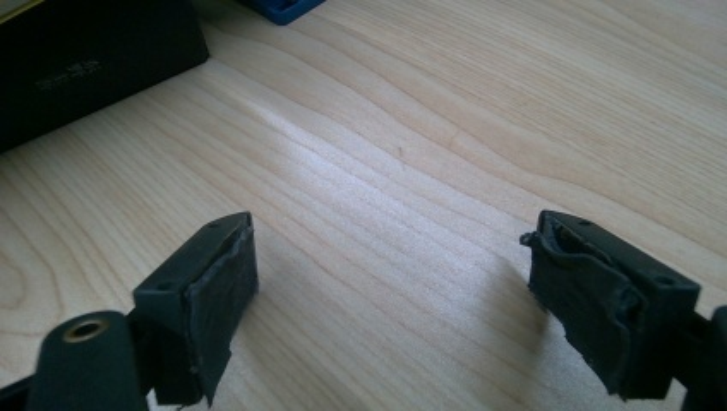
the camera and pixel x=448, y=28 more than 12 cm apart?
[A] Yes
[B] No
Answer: [A]
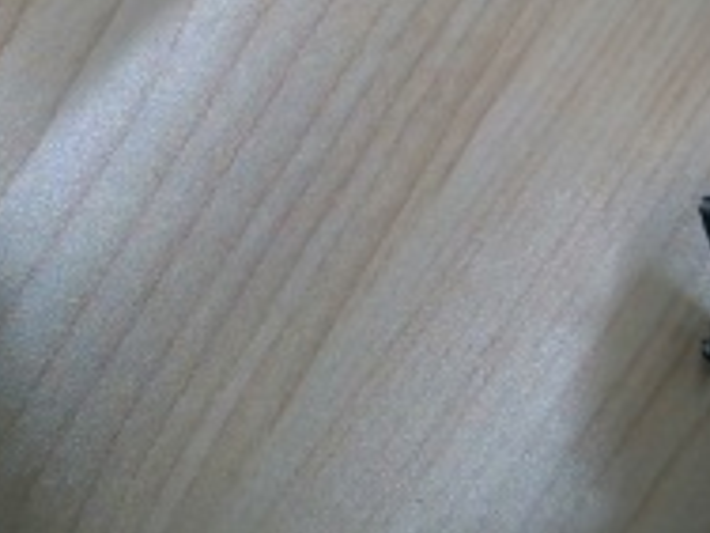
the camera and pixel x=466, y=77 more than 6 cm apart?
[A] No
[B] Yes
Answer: [B]
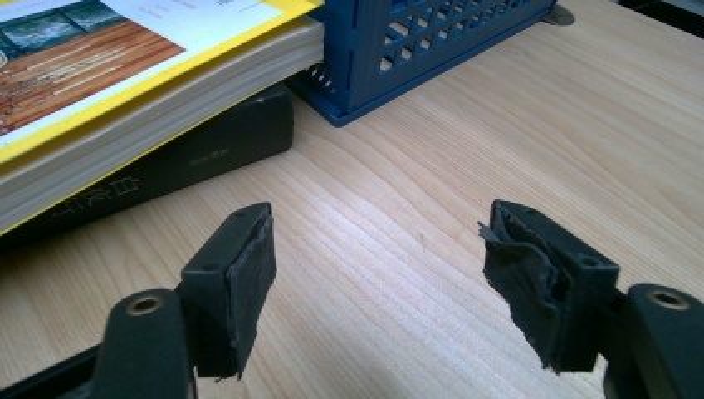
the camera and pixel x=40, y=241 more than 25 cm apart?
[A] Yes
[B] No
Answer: [B]
